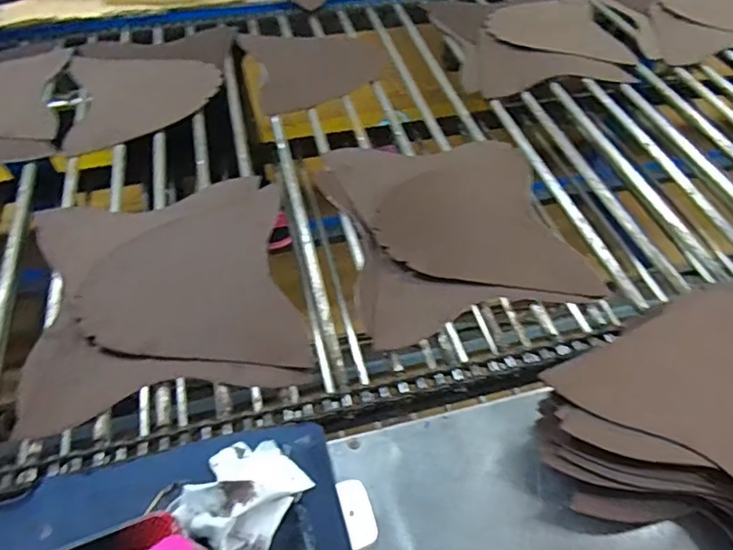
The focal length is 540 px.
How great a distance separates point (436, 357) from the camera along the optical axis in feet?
1.80

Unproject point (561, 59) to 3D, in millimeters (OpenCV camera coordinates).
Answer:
(338, -375, 929)

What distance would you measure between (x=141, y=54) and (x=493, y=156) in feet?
2.11

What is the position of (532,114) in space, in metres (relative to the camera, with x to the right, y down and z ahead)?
(0.259, -0.250, 0.834)

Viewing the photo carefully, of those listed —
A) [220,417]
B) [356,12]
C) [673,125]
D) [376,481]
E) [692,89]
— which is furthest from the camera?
[356,12]

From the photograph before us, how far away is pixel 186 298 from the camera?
0.58 metres

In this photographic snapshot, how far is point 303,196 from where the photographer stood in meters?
0.69

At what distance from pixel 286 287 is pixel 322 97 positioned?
1.238 feet

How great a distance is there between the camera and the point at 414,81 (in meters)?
0.88

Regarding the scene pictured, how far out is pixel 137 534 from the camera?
1.111ft

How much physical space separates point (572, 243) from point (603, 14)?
629 millimetres

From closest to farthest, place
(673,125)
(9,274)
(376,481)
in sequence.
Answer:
(376,481), (9,274), (673,125)

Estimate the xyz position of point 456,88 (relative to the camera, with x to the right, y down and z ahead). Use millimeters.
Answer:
(147, -304, 873)

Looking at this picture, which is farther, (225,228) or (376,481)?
(225,228)

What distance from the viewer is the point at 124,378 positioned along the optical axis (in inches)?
20.58

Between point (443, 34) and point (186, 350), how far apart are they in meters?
0.76

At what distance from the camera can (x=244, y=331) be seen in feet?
1.84

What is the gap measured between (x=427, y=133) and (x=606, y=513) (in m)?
0.55

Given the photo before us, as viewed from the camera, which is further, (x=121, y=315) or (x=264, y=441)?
(x=121, y=315)

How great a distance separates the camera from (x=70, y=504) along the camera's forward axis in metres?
0.43

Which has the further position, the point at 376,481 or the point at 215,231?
the point at 215,231

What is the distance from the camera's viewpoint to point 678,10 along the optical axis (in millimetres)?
1051

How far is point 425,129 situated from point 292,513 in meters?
0.57
